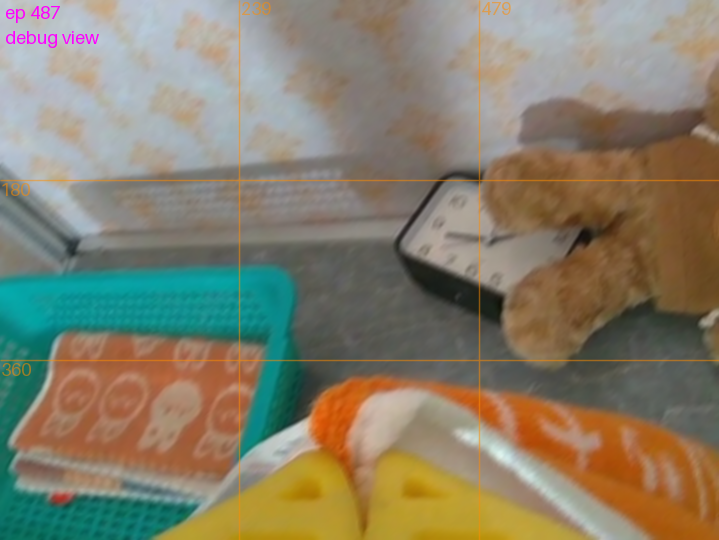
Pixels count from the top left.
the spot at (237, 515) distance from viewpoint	7.5 cm
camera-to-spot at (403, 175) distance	63.7 cm
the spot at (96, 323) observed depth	66.2 cm
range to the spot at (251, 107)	60.1 cm
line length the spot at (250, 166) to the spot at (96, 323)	20.7 cm
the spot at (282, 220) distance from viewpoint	73.5 cm
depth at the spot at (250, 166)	67.2 cm
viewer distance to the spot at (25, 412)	68.2 cm
